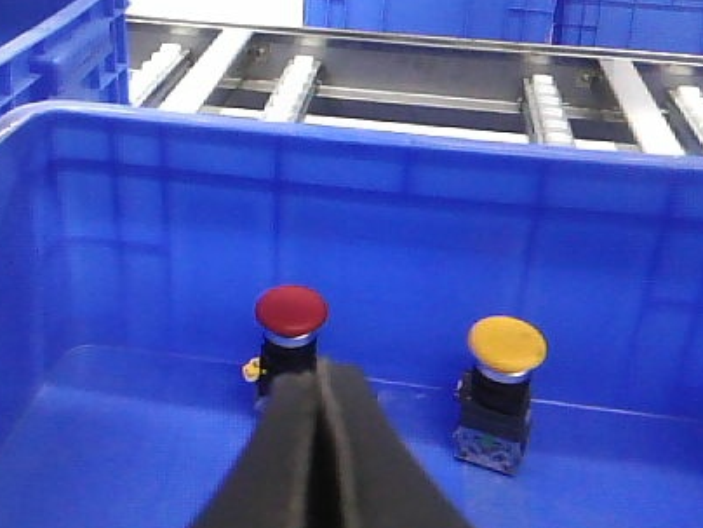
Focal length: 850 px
[request] Which way would a fan aimed from the red button at (291,311) at the yellow button at (507,342) push the air, right or left as seen by the camera?
[reply] right
[request] Sweeping the gripper from the image's left edge toward its right edge, which object does it meet first, the yellow button at (507,342) or the red button at (291,311)?
[reply] the red button
